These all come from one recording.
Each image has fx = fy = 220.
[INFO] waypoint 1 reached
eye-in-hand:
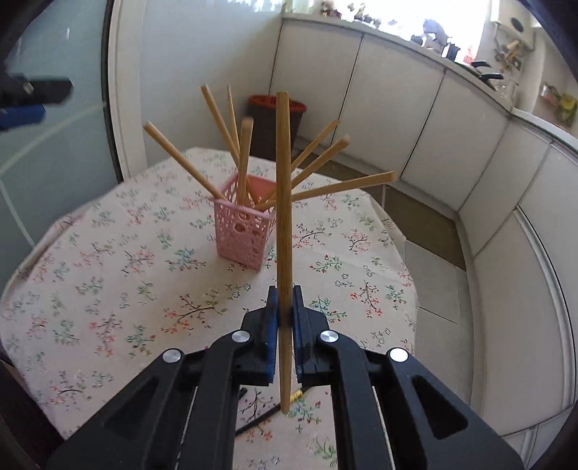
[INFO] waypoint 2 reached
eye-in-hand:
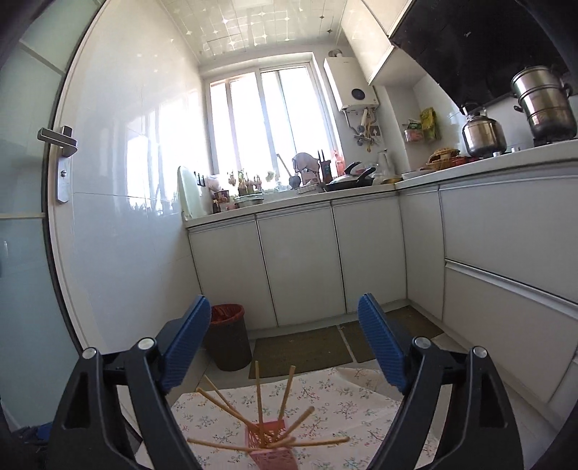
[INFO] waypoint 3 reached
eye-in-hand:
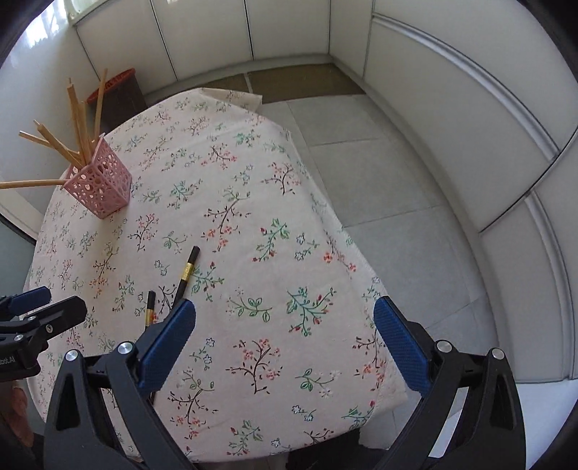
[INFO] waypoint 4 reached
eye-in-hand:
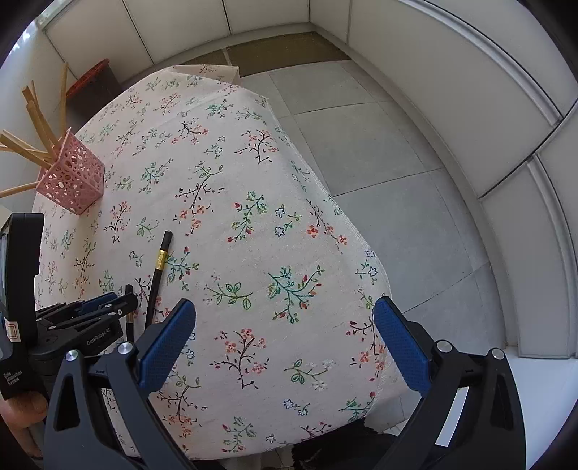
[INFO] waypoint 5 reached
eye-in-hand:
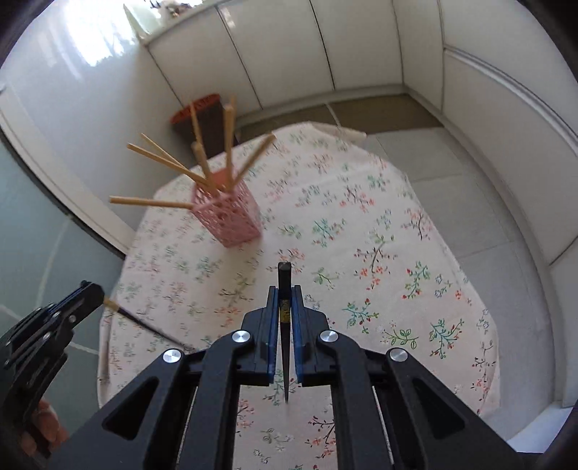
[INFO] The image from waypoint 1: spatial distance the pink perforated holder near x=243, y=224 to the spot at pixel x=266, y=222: 3.1 cm
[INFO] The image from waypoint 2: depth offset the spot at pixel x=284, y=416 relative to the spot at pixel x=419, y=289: -66.4 cm
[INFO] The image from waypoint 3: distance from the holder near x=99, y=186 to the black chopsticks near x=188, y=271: 19.2 cm
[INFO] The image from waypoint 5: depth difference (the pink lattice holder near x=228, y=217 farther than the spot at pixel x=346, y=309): 5.6 cm
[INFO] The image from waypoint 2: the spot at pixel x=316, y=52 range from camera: 154.3 cm
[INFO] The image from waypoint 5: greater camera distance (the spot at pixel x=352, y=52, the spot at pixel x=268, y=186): The spot at pixel x=352, y=52
